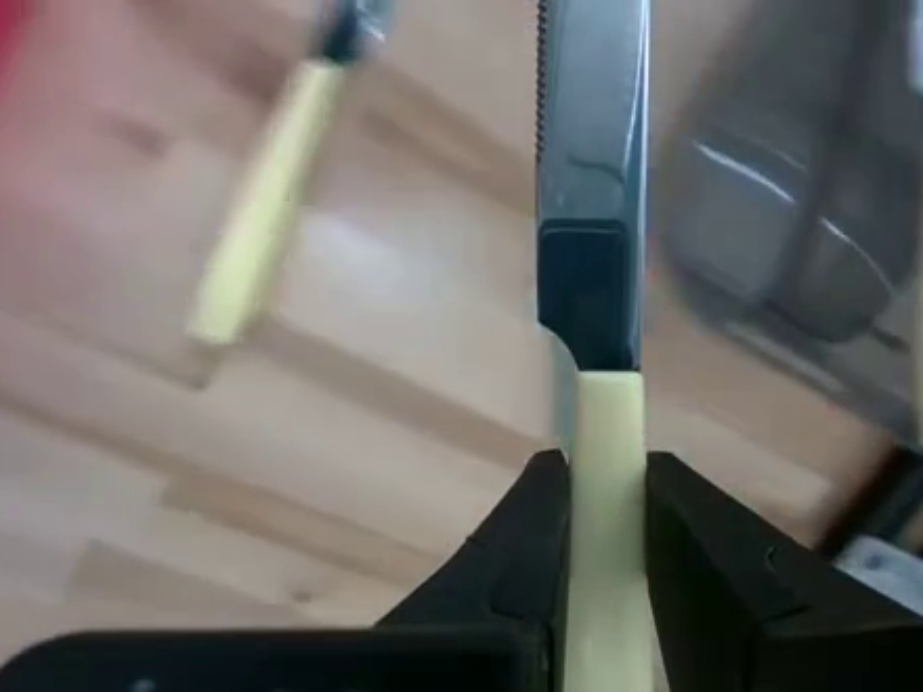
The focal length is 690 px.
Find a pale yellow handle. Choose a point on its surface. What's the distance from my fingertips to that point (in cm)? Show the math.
Where the fingertips would meet: pixel (619, 488), depth: about 10.9 cm
Pale yellow handle: pixel (267, 202), depth: about 24.8 cm
Forward = object depth - fingertip depth = 24.8 - 10.9 = 13.9 cm
Right of the fingertips: about -11.5 cm
Down from the fingertips: about -8.1 cm
Straight-line distance = sqrt(forward^2 + right^2 + down^2) = sqrt(13.9^2 + (-11.5)^2 + (-8.1)^2) = 19.8 cm
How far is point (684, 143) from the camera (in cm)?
25.9
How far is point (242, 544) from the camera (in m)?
0.304
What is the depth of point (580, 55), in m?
0.087
